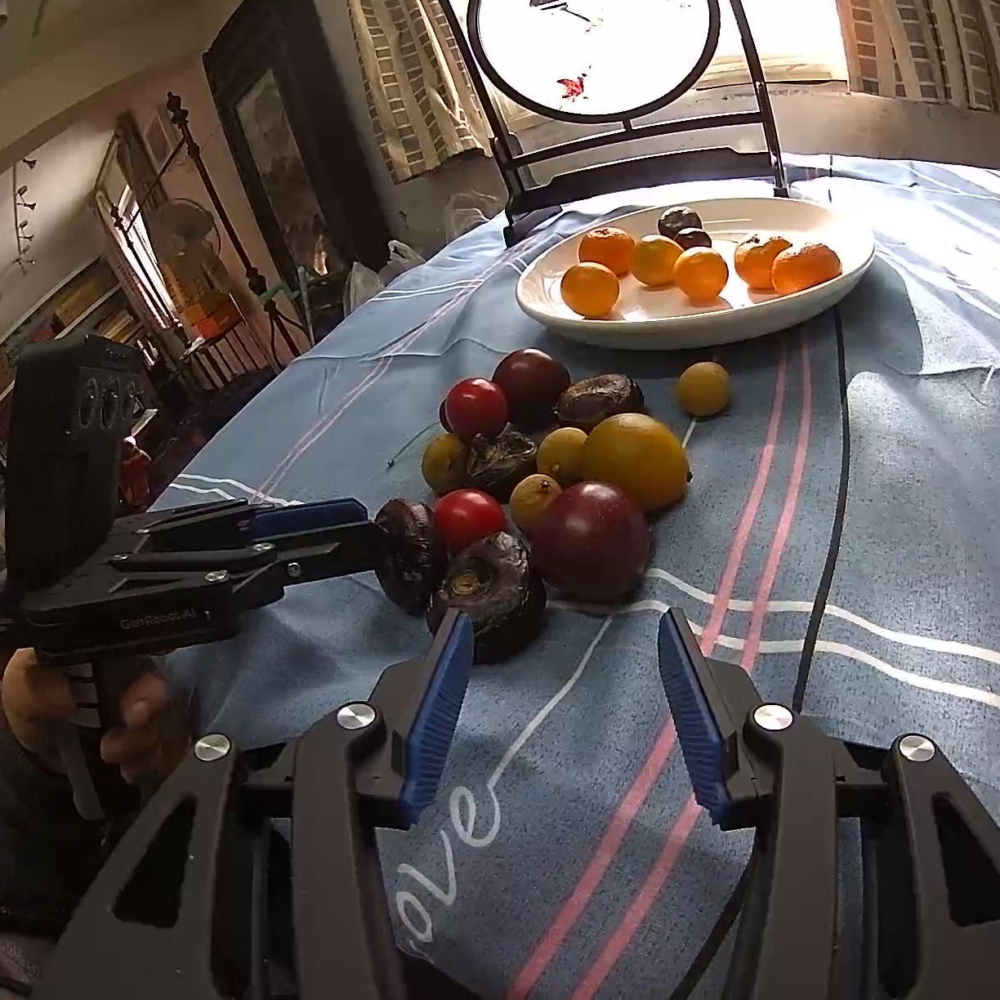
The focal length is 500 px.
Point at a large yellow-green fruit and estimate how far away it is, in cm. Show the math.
Location: (629, 452)
Edges: (590, 433), (687, 485)
Size in pixels = sqrt((687 - 590)^2 + (485 - 433)^2) = 110 px
True size: about 4.1 cm
Depth = focal length * true size / size in pixels = 500 * 4.1 / 110 = 18.6 cm
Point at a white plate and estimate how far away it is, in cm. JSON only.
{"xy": [734, 315], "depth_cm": 22.3}
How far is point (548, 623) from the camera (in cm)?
16.7
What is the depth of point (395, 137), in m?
1.046
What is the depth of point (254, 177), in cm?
139.1
